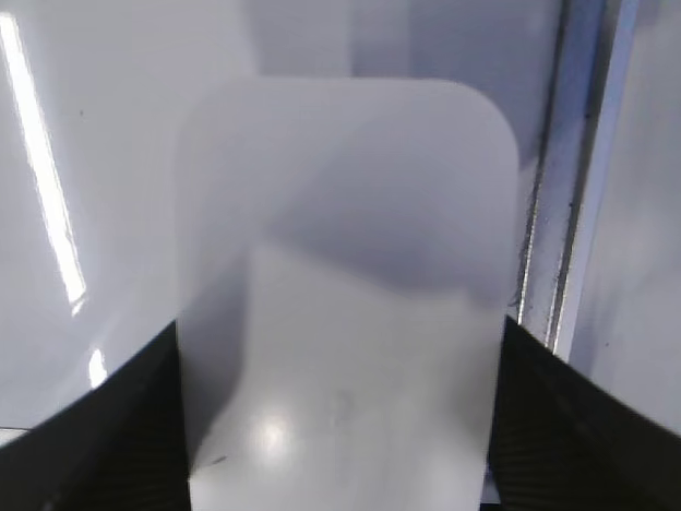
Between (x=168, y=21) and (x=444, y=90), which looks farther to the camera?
(x=168, y=21)

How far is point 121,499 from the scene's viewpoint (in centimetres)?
7.7

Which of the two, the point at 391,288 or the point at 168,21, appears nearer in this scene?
the point at 391,288

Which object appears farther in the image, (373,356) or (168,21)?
(168,21)

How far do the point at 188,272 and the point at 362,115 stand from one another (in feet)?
0.136

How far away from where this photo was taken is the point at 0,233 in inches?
7.63

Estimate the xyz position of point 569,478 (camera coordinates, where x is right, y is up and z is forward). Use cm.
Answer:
(3.3, -3.2, 7.8)

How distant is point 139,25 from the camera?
15.8 cm

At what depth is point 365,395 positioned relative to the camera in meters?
0.101

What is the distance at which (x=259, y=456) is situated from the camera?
10.4cm

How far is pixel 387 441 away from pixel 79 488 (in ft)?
0.180

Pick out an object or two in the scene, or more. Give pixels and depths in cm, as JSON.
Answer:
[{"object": "white eraser", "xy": [347, 298], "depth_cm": 9.7}]

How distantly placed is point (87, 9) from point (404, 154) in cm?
12.0

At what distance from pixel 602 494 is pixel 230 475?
6.6 cm

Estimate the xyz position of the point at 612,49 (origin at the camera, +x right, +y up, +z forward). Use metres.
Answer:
(0.077, 0.058, 0.150)

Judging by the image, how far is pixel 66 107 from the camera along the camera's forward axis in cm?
17.1

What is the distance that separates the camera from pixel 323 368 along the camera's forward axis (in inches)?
3.91

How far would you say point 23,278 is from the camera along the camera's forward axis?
0.202 meters
